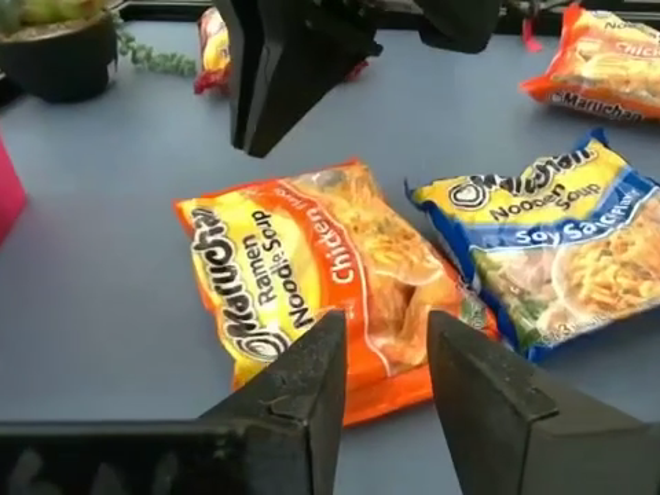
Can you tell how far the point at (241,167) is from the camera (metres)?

0.305 m

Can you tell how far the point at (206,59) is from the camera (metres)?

0.369 m

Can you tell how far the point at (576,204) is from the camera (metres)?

0.217 m

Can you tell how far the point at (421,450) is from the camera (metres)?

0.164 m

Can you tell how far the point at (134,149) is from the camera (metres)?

0.331 m

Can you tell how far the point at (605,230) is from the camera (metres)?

0.199 m

